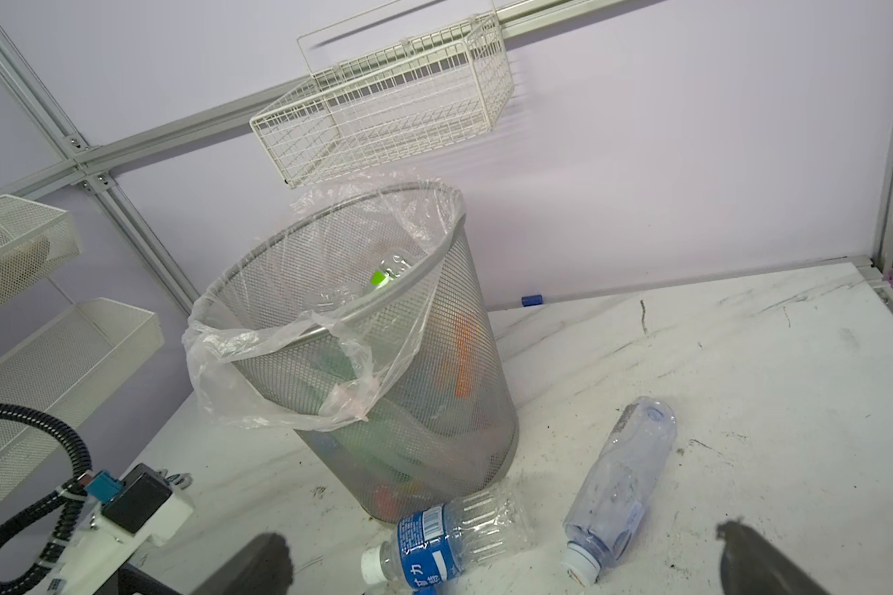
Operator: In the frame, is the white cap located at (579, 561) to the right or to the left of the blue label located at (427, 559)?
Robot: Right.
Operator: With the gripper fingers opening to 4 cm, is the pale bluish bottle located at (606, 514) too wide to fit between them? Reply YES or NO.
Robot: YES.
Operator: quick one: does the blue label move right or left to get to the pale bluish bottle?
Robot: Right.
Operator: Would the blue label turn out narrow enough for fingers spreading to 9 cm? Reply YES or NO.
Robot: YES.
